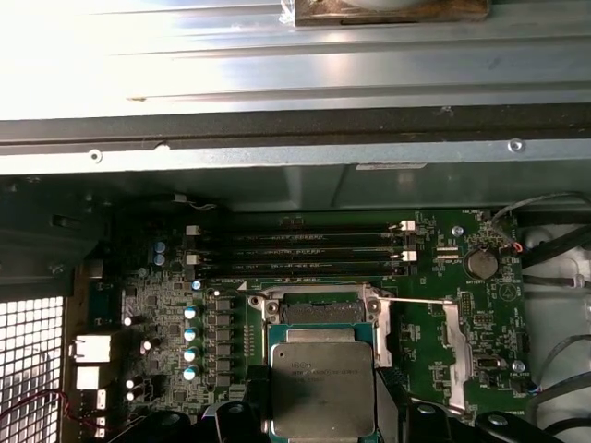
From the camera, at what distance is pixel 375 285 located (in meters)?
0.26

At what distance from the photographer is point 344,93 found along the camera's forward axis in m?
0.29

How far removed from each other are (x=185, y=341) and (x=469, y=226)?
22.0cm

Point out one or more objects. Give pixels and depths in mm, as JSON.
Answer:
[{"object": "cpu", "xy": [323, 389], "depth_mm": 147}]

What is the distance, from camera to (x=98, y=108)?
299 millimetres

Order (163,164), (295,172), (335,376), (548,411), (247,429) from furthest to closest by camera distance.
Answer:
(548,411), (295,172), (335,376), (163,164), (247,429)

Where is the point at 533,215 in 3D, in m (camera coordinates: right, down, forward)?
(0.181, -0.008, 0.275)

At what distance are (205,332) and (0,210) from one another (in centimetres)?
14.9

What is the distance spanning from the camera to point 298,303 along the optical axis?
0.849 feet

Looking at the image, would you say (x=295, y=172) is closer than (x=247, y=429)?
No

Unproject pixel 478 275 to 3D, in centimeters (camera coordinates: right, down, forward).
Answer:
(12.7, 3.4, 25.2)

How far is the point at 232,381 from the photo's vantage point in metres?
0.25

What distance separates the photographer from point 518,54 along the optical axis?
0.29 m

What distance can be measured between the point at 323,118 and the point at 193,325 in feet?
0.64

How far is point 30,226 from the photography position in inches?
6.60

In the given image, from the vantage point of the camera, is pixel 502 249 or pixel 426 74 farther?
pixel 426 74

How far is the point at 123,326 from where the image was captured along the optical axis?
10.07 inches
